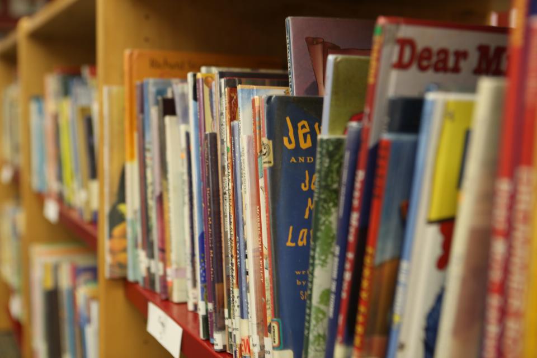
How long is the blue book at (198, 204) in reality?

0.286 metres

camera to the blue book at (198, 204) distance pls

0.928 metres

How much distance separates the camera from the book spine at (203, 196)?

0.910 metres

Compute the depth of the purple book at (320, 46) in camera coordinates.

0.860 metres

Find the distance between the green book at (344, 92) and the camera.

0.744 metres

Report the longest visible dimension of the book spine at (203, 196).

0.278 metres

